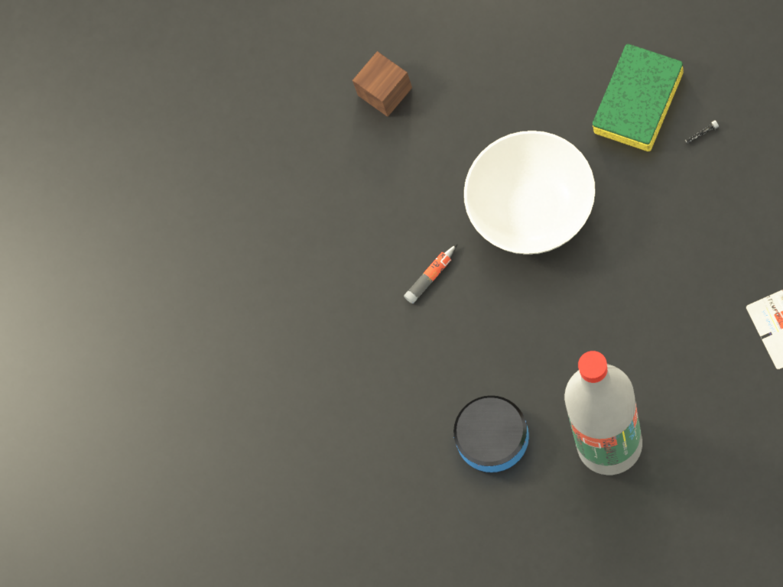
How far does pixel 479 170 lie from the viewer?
328.8 centimetres

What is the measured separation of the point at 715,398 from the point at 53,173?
861 mm

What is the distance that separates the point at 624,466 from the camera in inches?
124.65

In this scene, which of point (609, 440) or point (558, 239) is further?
point (558, 239)

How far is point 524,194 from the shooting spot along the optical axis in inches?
130.22

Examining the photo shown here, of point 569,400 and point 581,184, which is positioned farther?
point 581,184

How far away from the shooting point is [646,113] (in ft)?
10.809

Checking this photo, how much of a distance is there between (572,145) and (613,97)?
0.089 metres

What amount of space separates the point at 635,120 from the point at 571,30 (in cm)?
15.8

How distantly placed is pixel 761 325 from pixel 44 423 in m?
0.857

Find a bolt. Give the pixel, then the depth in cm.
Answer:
(702,132), 329.9 cm

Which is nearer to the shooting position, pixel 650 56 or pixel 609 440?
pixel 609 440

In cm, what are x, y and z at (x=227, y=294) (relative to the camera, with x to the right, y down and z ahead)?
(-19.7, 0.1, 332.1)

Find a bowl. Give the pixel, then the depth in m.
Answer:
[529, 192], 3.308 m

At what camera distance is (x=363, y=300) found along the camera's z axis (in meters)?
3.295

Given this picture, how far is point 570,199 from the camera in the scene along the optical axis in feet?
10.804

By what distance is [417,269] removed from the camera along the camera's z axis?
3.299m

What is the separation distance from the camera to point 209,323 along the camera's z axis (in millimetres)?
3312

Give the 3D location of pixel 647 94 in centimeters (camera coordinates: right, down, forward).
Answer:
(30.6, -23.8, 330.3)
